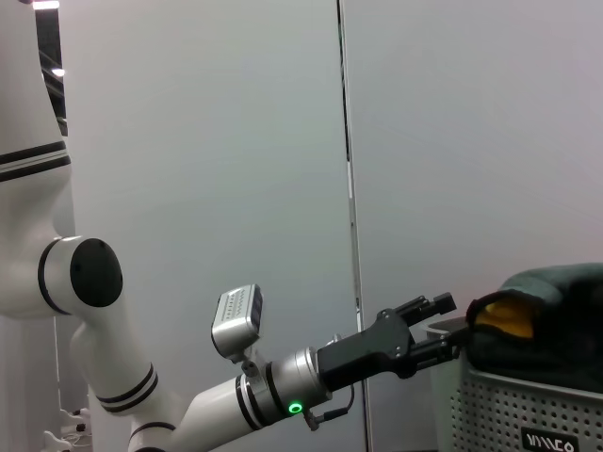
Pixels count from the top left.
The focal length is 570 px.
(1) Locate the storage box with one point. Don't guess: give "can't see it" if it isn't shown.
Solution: [528, 414]
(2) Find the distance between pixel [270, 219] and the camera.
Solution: Looks like 75.8 cm.
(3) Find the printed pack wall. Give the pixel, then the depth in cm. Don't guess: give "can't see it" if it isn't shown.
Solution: can't see it
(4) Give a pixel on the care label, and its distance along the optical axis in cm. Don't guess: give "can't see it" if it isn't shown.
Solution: can't see it
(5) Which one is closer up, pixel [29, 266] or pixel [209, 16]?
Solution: It looks like pixel [29, 266] is nearer.
